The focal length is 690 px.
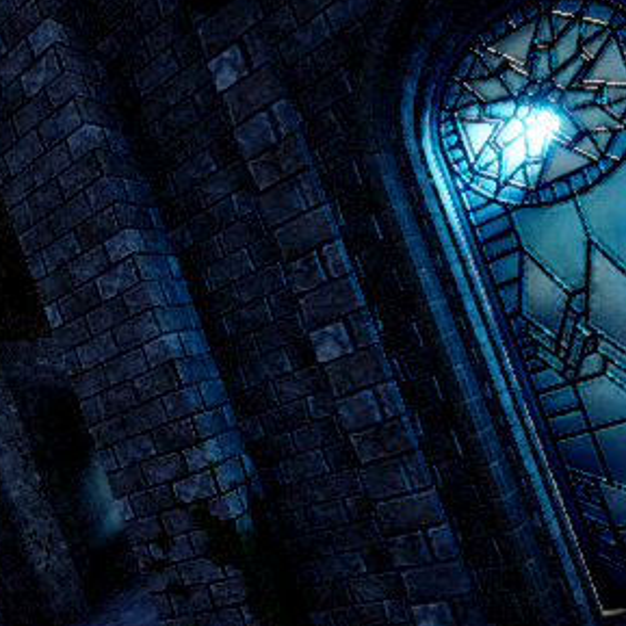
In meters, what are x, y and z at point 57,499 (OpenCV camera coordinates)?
(-5.44, 3.95, 13.71)

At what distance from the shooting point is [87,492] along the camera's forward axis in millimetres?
15128

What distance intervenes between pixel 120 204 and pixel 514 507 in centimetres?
320

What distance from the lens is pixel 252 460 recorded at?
5009mm

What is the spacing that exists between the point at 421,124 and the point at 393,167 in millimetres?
550

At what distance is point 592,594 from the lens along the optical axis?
447 centimetres

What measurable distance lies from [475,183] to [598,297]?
1.03 meters

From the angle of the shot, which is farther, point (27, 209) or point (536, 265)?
point (27, 209)

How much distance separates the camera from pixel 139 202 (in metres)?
5.02

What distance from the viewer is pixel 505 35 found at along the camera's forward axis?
466 centimetres

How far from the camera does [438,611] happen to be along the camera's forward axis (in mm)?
4460

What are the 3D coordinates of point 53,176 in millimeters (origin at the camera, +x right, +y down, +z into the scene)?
(-1887, -963, 4950)

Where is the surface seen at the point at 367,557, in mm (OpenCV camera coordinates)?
(360, 1705, 4703)

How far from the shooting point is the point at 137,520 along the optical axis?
4.83m

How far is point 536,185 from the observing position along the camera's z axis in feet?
15.2

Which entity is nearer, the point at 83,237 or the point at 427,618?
the point at 427,618

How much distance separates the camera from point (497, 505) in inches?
161

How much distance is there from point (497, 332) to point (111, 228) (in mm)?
2654

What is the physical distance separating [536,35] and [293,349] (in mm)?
2339

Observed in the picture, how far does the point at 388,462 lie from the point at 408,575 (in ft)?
2.52

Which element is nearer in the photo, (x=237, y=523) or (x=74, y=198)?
(x=237, y=523)
